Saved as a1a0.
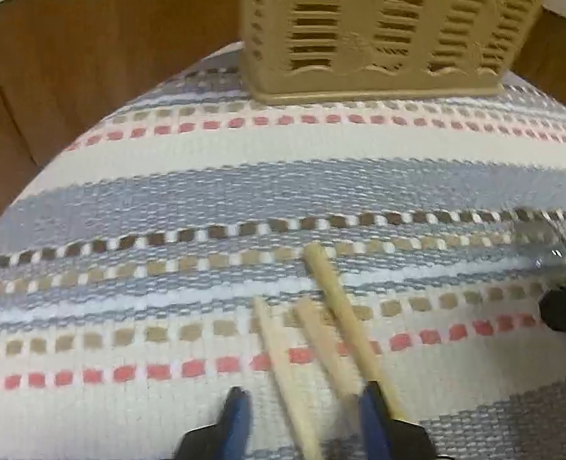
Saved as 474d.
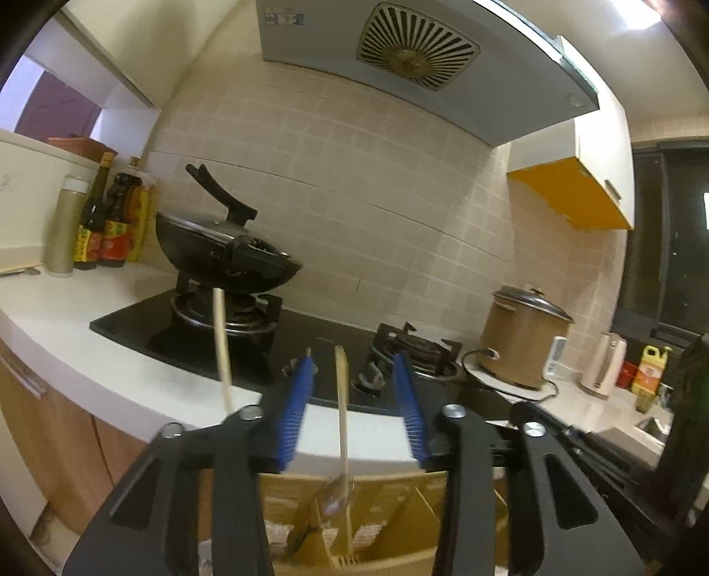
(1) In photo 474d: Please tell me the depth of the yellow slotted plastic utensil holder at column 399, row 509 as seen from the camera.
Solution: 7.0 inches
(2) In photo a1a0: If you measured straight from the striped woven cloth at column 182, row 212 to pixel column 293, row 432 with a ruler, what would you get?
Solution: 4.0 inches
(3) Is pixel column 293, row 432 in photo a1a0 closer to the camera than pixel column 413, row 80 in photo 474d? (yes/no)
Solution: Yes
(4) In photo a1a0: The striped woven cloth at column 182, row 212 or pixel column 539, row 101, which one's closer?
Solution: The striped woven cloth at column 182, row 212
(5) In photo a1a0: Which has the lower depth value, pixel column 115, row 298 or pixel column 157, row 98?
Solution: Pixel column 115, row 298
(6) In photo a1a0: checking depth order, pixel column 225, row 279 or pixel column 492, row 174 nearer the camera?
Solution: Pixel column 225, row 279
